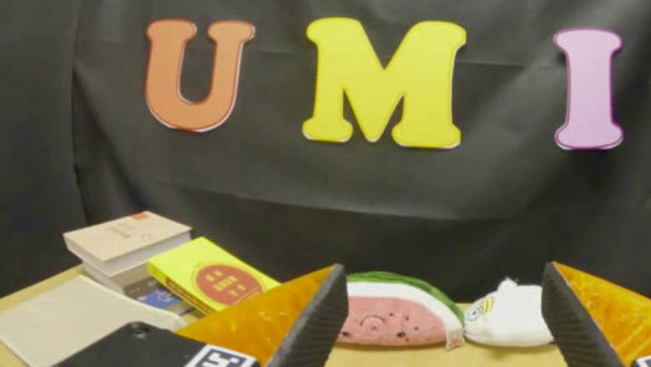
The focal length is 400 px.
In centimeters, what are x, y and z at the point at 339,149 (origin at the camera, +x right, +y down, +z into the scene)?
(3.2, -8.5, 89.4)

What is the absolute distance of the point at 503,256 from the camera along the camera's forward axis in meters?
0.843

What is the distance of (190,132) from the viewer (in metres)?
1.001

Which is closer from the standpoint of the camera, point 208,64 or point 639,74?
point 639,74

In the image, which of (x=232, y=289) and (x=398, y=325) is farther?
(x=232, y=289)

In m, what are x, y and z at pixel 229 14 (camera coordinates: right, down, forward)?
(-0.274, -0.461, 0.924)

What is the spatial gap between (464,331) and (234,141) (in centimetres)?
68.7

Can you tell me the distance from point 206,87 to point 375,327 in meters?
0.737

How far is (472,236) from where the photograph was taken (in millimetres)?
846

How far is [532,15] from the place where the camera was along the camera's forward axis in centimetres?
71.0

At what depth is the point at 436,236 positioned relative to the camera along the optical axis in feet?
2.838

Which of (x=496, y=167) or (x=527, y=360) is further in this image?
(x=496, y=167)

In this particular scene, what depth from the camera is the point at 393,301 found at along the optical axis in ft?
2.026

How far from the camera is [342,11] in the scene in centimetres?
83.2

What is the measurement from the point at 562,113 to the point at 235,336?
846 millimetres

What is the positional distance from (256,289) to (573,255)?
0.695 m

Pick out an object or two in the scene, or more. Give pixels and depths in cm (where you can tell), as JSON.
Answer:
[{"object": "white soft toy", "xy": [511, 315], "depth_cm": 56.0}, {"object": "yellow book", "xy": [213, 276], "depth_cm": 73.1}, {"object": "pale sheet", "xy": [70, 320]}, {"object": "watermelon-slice toy", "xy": [396, 314], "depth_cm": 61.3}]

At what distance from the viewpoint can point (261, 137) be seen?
0.941 metres
